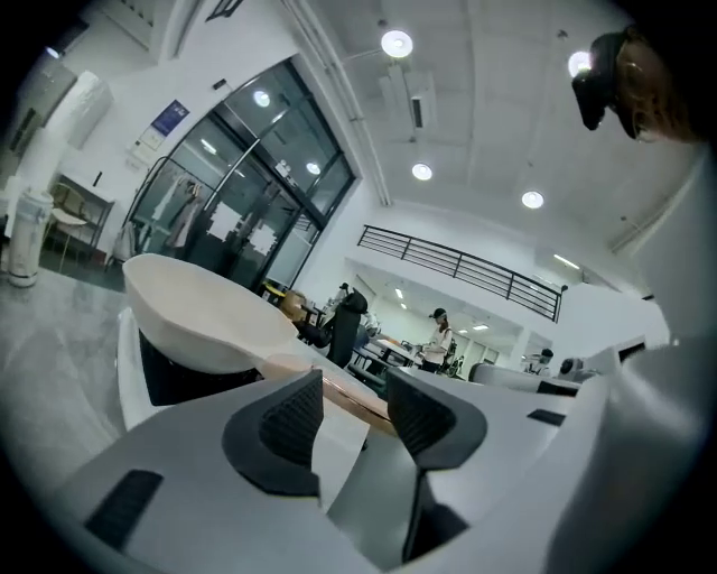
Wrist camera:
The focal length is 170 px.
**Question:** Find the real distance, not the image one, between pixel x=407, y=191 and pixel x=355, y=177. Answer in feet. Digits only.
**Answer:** 5.9

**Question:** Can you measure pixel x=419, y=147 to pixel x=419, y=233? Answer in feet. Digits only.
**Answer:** 7.8

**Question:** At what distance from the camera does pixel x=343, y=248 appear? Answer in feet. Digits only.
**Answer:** 15.3

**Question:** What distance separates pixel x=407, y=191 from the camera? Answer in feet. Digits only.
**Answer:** 16.4

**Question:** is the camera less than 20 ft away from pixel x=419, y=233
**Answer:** yes

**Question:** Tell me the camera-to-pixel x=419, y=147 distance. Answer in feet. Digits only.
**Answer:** 11.7

